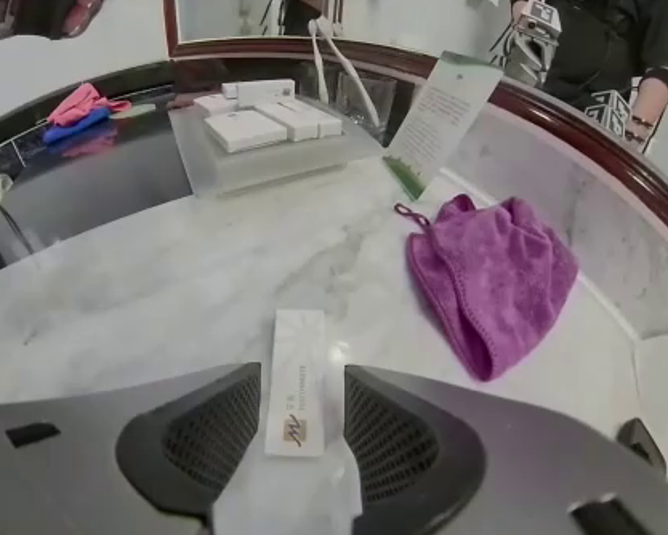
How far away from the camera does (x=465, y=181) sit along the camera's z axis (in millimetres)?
281

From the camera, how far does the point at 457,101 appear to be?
7.46 inches

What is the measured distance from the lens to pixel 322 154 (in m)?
0.214

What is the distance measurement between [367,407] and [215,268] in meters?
0.131

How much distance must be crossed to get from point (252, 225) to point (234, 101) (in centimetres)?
20.2

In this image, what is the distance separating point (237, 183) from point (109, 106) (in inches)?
21.06

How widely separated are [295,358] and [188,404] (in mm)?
56

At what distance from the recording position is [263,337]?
13.4cm

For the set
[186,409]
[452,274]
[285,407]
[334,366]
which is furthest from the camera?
[452,274]

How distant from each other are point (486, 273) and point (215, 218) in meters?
0.215

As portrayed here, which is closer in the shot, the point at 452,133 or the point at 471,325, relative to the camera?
the point at 471,325

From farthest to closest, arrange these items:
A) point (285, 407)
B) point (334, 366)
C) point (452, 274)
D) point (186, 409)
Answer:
point (452, 274), point (334, 366), point (285, 407), point (186, 409)

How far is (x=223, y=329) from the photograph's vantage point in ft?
0.436

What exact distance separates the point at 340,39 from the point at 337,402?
50.3cm

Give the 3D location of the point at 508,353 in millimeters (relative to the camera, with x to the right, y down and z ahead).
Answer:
(107, 54, 132)

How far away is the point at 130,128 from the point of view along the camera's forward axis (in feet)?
1.006

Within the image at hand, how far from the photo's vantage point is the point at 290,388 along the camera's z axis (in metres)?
0.106

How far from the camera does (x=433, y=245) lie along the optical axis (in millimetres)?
182

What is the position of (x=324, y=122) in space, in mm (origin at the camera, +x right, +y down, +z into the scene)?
(-7, -149, 221)

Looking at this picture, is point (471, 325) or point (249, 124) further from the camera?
point (249, 124)

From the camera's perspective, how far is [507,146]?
0.222m

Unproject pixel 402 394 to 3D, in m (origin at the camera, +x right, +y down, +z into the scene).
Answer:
(0.025, 0.045, 0.081)

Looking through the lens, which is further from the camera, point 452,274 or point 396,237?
point 396,237
